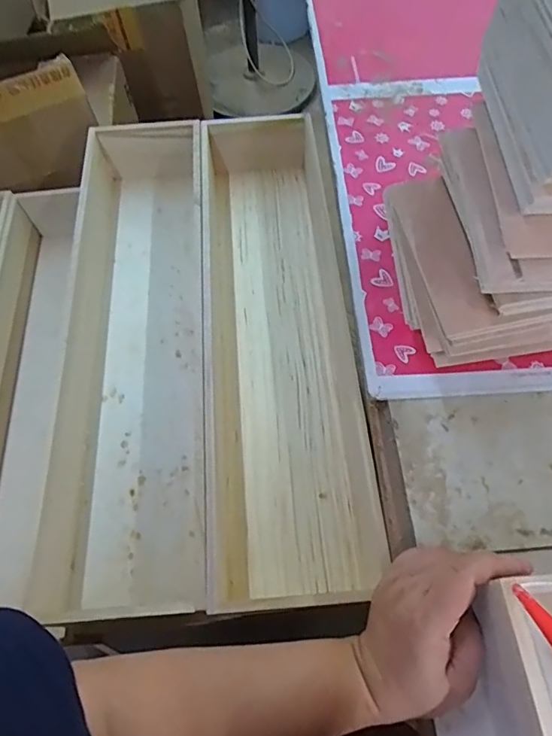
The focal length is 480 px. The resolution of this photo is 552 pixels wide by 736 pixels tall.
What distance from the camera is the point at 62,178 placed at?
75.8 centimetres

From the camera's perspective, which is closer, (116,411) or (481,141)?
(481,141)

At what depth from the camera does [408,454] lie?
1.260 feet

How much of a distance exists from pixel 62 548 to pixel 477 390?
382 millimetres

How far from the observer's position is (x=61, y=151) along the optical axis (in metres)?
0.724

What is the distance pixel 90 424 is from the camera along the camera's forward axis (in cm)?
49.6

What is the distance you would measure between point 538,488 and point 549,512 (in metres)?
0.019

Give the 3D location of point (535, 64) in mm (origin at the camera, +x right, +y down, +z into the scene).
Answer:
(156, -182, 291)

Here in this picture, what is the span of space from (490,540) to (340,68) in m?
0.553

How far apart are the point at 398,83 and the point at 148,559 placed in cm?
59.3

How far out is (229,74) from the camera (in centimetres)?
153.8

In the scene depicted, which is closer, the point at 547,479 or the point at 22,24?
the point at 547,479

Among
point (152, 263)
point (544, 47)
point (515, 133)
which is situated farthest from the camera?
point (152, 263)

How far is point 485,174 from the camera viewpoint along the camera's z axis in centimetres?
34.0

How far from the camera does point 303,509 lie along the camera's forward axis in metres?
0.458

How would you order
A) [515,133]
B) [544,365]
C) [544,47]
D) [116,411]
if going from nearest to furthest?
1. [544,47]
2. [515,133]
3. [544,365]
4. [116,411]

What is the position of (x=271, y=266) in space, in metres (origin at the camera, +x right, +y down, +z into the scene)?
(-0.005, -0.123, 0.591)

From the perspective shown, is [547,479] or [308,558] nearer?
[547,479]

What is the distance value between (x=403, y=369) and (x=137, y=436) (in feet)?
0.900

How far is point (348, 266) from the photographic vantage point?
0.462 m

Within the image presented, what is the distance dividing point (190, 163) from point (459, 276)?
0.363 meters

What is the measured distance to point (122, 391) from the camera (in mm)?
522

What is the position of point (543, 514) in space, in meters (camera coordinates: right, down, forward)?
(0.199, 0.109, 0.361)
